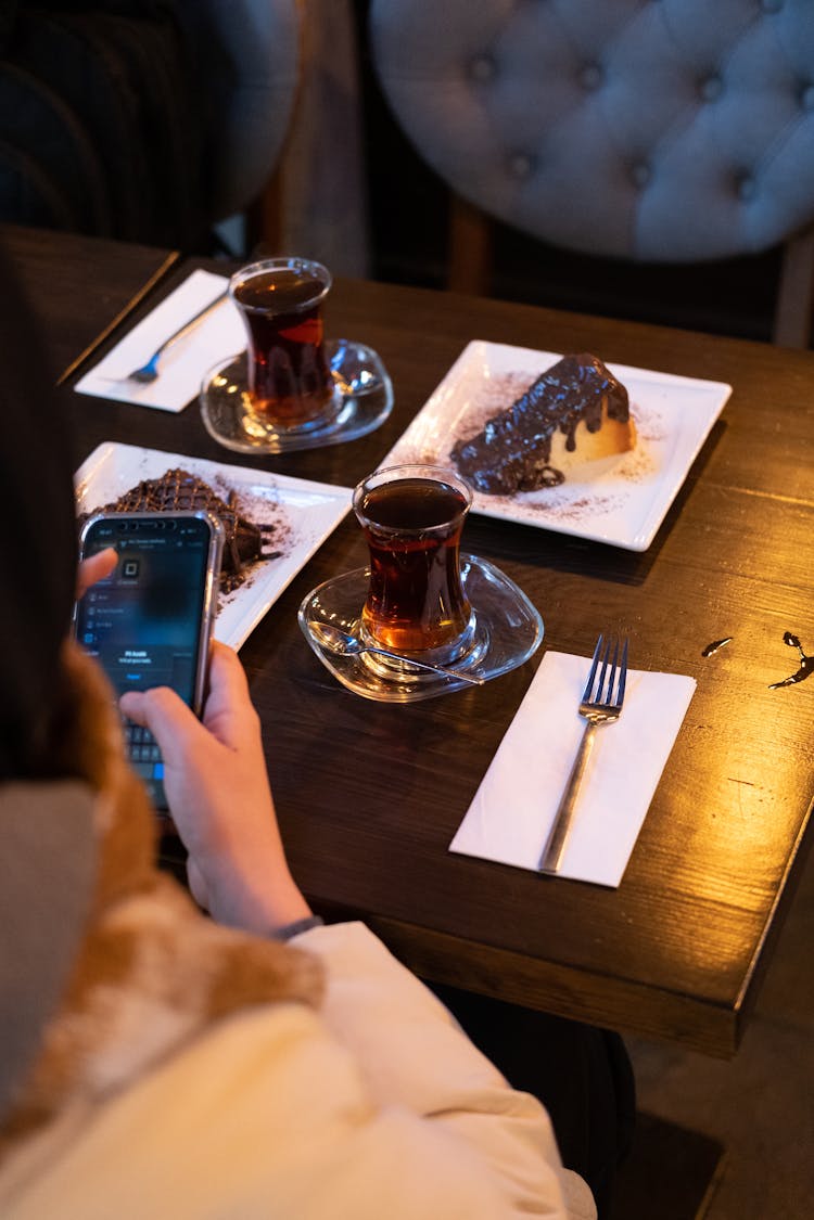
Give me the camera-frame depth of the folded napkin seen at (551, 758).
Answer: Approx. 105.4 cm
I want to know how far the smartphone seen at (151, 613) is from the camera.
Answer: Approx. 108.4 cm
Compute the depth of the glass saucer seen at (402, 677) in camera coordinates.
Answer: Approx. 111.2 cm
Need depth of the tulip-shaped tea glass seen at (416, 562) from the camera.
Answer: Approx. 109.8 cm
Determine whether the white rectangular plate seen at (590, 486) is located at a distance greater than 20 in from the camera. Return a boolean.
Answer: True
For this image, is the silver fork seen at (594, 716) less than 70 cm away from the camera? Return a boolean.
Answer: False
